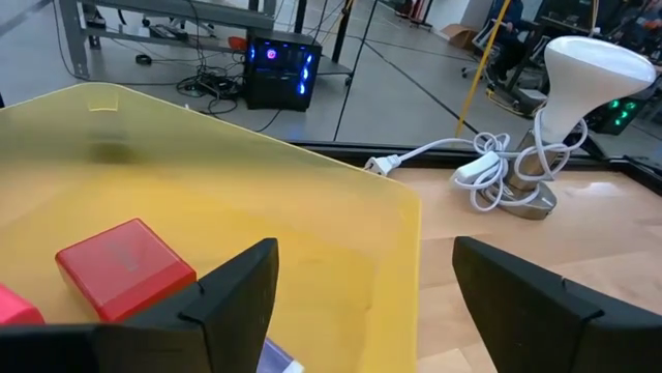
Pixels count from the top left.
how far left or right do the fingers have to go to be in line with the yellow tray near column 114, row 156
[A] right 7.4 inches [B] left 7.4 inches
B
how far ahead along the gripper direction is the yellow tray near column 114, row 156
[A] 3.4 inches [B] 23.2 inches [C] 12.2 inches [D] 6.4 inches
D
